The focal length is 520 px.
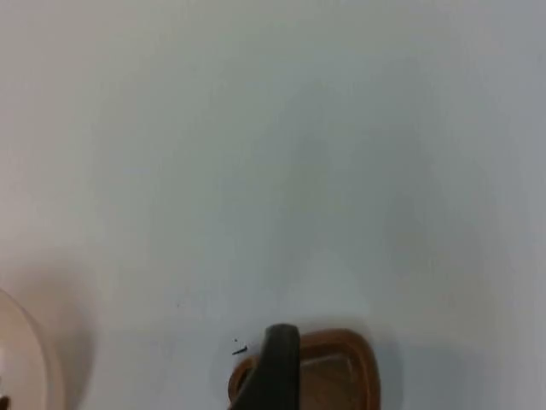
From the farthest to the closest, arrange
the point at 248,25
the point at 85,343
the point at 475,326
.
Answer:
the point at 248,25, the point at 85,343, the point at 475,326

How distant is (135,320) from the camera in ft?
1.21

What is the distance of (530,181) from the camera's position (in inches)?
14.14

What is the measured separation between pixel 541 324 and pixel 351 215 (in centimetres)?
13.9

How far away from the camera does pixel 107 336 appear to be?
368mm

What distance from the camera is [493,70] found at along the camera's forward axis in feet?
1.27

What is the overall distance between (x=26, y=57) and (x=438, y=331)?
1.301 feet

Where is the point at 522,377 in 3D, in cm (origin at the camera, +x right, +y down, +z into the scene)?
(15.5, 9.8, 32.5)

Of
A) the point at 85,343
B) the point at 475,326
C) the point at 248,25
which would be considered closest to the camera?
the point at 475,326

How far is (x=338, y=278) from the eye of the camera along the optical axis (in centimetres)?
35.8

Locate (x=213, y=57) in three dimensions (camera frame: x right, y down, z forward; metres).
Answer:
(-0.047, -0.131, 0.423)

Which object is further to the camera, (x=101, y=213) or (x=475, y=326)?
(x=101, y=213)

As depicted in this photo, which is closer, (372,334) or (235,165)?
(372,334)

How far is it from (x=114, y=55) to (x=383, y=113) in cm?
22.6

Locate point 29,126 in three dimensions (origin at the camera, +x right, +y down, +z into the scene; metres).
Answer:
(-0.198, -0.076, 0.428)

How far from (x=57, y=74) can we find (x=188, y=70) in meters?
0.11

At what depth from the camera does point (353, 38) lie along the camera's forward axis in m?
0.41

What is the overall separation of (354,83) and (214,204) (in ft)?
0.46

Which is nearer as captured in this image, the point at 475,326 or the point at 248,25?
the point at 475,326

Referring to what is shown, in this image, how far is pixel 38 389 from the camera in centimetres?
36.2

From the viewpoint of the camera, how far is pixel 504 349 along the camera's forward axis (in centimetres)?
33.1

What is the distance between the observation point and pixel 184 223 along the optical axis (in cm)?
38.5

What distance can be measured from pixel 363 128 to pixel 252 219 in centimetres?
10.8
